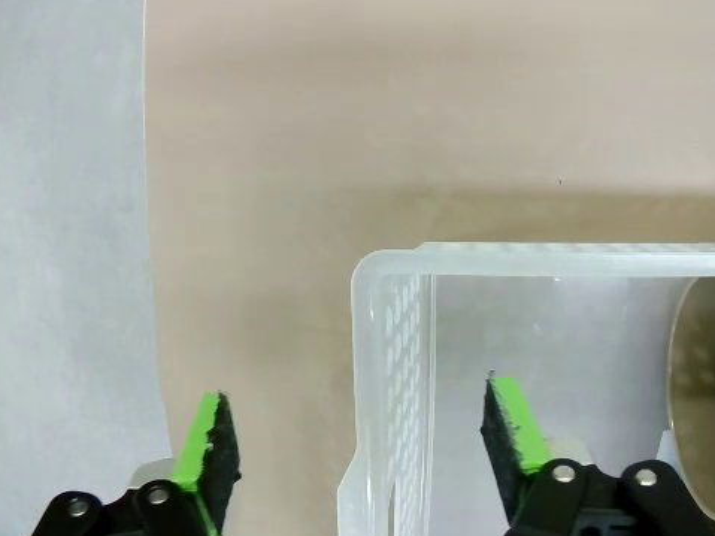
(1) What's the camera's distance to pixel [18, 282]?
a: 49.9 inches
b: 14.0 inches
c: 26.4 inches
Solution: a
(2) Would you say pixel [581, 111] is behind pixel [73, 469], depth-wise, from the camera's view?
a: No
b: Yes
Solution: a
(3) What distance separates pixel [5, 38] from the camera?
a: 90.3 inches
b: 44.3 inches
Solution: b
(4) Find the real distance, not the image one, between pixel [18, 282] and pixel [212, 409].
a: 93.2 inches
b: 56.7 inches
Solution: b
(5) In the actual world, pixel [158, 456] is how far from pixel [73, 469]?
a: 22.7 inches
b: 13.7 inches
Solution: b
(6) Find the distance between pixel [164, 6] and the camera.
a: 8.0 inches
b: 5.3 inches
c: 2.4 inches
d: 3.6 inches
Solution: a
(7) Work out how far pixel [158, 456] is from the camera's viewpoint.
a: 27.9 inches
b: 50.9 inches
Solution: b
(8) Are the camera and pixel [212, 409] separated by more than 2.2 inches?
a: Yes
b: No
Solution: a
